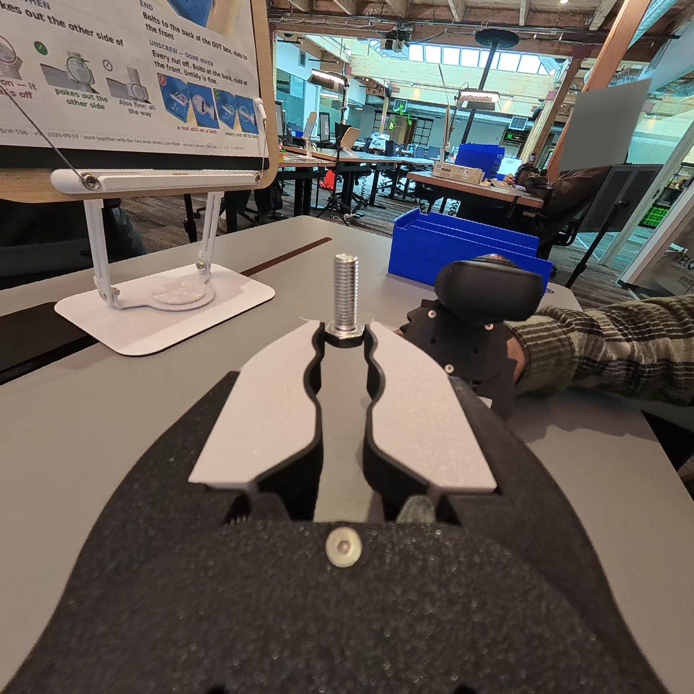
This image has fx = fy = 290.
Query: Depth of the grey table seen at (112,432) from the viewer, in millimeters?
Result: 229 millimeters
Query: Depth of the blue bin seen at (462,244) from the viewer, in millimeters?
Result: 516 millimeters
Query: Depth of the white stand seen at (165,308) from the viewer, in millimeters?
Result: 363 millimeters
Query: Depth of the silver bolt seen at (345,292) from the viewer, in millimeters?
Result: 119 millimeters
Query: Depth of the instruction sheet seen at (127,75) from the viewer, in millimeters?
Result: 243 millimeters
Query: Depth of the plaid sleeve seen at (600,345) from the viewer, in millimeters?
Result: 287 millimeters
